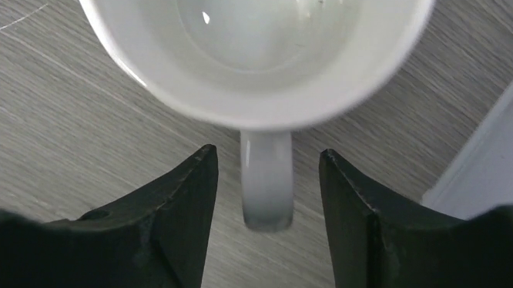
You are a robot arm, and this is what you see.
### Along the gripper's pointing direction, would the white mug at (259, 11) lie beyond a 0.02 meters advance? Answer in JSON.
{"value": true}

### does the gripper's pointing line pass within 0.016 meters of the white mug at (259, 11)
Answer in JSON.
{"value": false}

